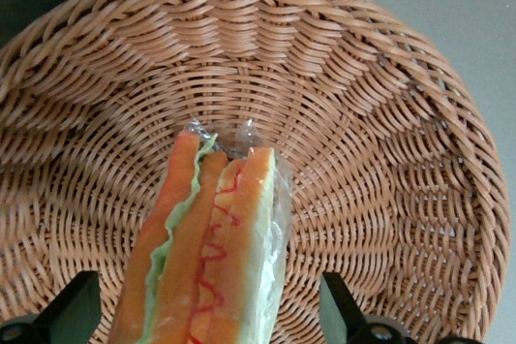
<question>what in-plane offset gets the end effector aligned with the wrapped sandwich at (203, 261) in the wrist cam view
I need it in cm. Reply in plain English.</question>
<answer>You'd go 0.1 centimeters left and 2.0 centimeters up.</answer>
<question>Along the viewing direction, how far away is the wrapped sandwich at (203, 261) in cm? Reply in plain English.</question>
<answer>Depth: 13.5 centimeters.</answer>
